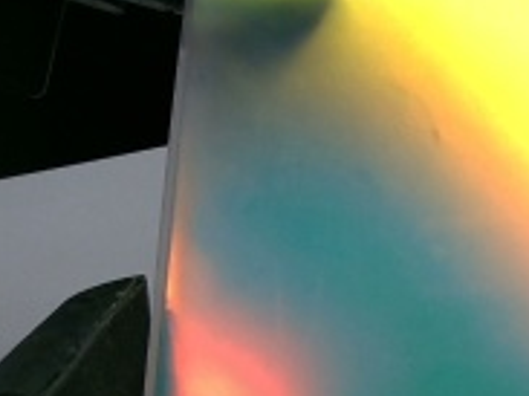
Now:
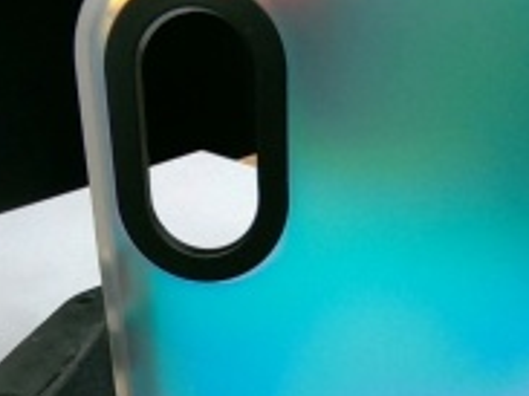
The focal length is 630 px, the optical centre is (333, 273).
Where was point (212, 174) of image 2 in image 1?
hidden
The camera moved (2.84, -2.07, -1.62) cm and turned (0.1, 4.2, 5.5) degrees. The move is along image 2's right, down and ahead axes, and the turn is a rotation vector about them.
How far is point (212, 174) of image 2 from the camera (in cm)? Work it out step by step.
Same point in image 1: hidden, so can't triangulate
Estimated depth ≈ 59.4 cm
